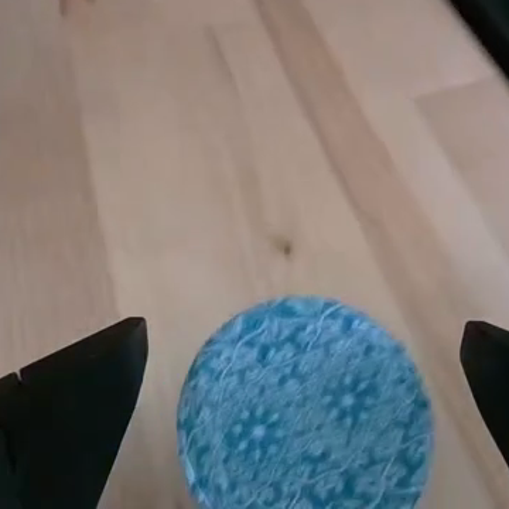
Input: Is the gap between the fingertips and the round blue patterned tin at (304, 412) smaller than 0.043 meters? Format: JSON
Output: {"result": true}
